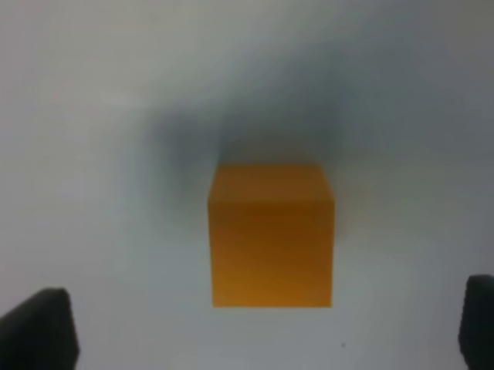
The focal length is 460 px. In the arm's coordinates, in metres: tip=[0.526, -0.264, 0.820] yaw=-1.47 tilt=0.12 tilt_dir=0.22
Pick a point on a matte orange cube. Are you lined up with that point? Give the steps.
Matte orange cube: at (271, 235)
Spot straight below the gripper: (261, 257)
Gap right in the picture ≈ 0.003 m
Gap up in the picture ≈ 0.008 m
Picture right, in the arm's axes = (cos(yaw), sin(yaw)) = (cos(-1.47), sin(-1.47)) = (0.101, -0.995)
Picture up, in the arm's axes = (-sin(yaw), cos(yaw)) = (0.995, 0.101)
Move = gap right × picture right + gap up × picture up = 0.003 × (0.101, -0.995) + 0.008 × (0.995, 0.101) = (0.008, -0.002) m
New position = tip + move = (0.526, -0.264) + (0.008, -0.002) = (0.534, -0.266) m
Length of the move = √(0.008² + (-0.002)²) = 0.008 m
Lined up (within 0.02 m)? 0.008 < 0.02, so yes
